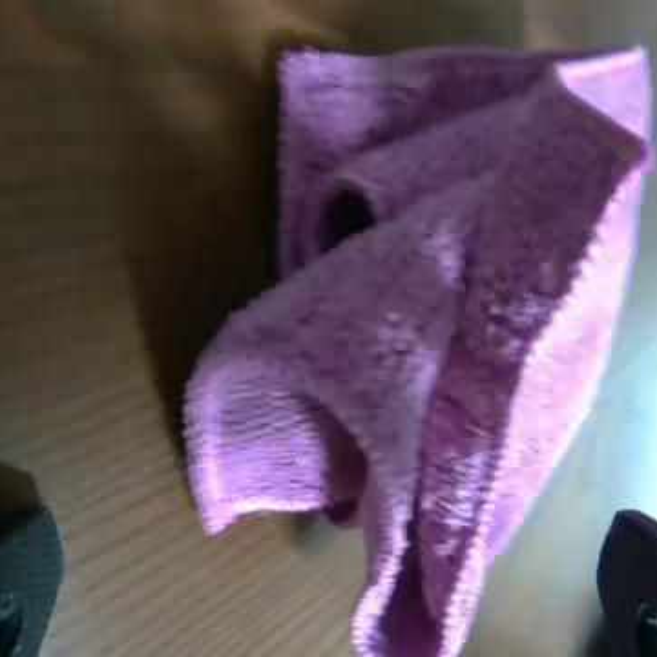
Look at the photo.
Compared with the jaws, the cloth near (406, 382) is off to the right.
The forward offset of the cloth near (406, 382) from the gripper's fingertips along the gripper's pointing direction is 1.4 centimeters.
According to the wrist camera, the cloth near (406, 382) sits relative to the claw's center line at 2.1 centimeters up.
